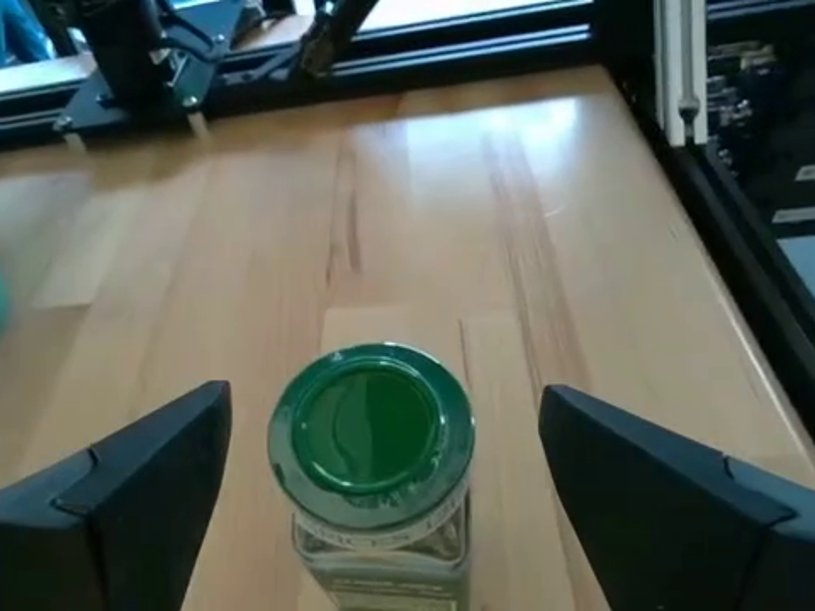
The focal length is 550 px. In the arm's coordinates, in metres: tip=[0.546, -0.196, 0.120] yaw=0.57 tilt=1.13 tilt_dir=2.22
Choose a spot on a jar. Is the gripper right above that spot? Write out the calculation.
Jar: pixel (370, 435)
Going straight down, the gripper lands at: (386, 428)
Error right in the picture ≈ -0.004 m
Error up in the picture ≈ -0.001 m
Picture right, in the arm's axes = (cos(yaw), sin(yaw)) = (cos(0.57), sin(0.57)) = (0.842, 0.540)
Picture up, in the arm's axes = (-sin(yaw), cos(yaw)) = (-0.540, 0.842)
Move = error right × picture right + error up × picture up = -0.004 × (0.842, 0.540) + (-0.001) × (-0.540, 0.842) = (-0.003, -0.003) m
Target = tip + move = (0.546, -0.196) + (-0.003, -0.003) = (0.543, -0.199) m
Length of the move = √((-0.003)² + (-0.003)²) = 0.004 m
Lined up (within 0.02 m)? 0.004 < 0.02, so yes
